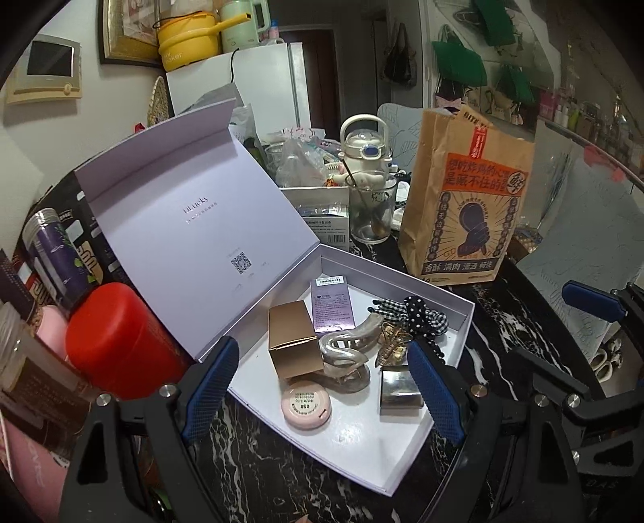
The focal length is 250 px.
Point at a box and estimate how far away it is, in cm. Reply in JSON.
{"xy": [294, 347], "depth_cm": 20.7}
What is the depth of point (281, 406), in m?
0.217
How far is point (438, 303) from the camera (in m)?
0.277
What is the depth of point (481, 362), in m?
0.246
